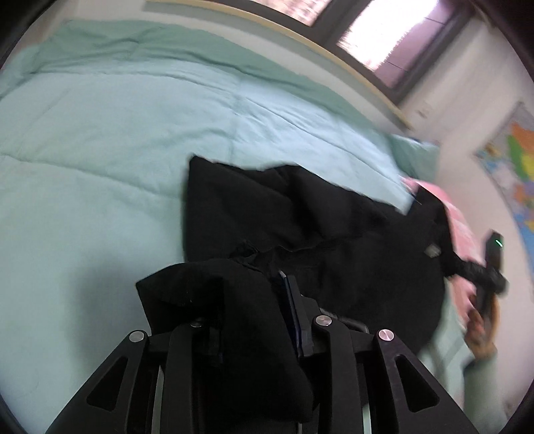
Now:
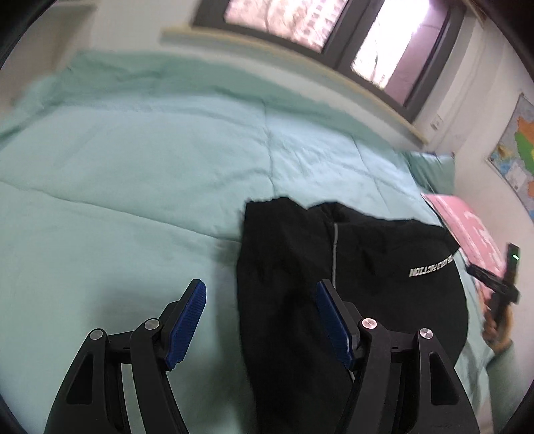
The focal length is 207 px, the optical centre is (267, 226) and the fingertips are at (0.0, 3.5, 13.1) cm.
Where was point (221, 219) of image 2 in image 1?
[165, 175]
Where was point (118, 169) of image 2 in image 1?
[75, 127]
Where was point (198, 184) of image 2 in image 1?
[148, 141]
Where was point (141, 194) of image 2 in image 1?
[90, 150]
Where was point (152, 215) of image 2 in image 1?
[95, 170]
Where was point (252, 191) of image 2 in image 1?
[203, 150]
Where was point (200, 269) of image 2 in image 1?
[137, 225]
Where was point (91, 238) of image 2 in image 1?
[39, 193]
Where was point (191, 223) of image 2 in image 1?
[132, 178]
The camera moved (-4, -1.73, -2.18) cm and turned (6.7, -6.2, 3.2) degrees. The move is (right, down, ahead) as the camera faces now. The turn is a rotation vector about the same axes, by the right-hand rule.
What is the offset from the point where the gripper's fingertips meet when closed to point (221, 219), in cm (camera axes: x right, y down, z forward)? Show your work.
Same point in image 1: (165, 175)
Lens distortion: too large to triangulate
Depth by eye ≈ 25.0 cm
Right of the camera = (x − centre x) × depth / focal length = (221 − 267) × 25.0 / 207 = -5.6 cm
Down from the camera = (y − centre y) × depth / focal length = (219 − 226) × 25.0 / 207 = -0.8 cm
From the fingertips = (right, down, depth) − fingertips = (-5.6, -0.8, 25.0) − (0.0, 3.5, 13.1) = (-5.6, -4.3, 11.9) cm
Would the fingertips close on that exact spot? no
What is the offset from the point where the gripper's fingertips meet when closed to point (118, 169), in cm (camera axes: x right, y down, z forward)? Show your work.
Same point in image 1: (75, 127)
Lens distortion: too large to triangulate
Depth by eye ≈ 22.0 cm
Right of the camera ≈ -20.2 cm
Down from the camera ≈ -7.8 cm
From the fingertips = (right, down, depth) − fingertips = (-20.2, -7.8, 22.0) − (0.0, 3.5, 13.1) = (-20.2, -11.3, 8.9) cm
Would the fingertips close on that exact spot? no
